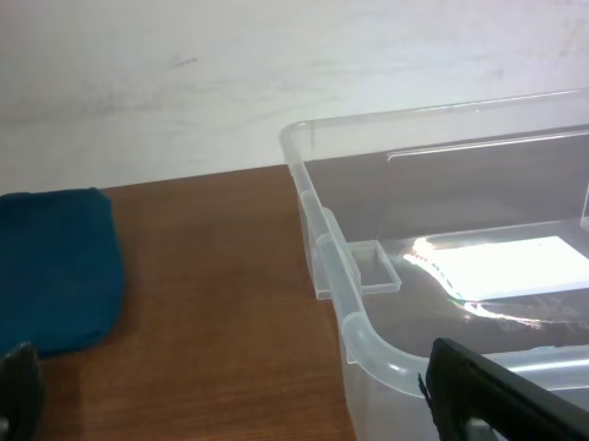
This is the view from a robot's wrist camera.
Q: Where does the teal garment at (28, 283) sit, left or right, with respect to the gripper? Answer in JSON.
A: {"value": "left"}
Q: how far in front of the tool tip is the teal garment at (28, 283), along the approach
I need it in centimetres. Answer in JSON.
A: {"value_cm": 22.8}
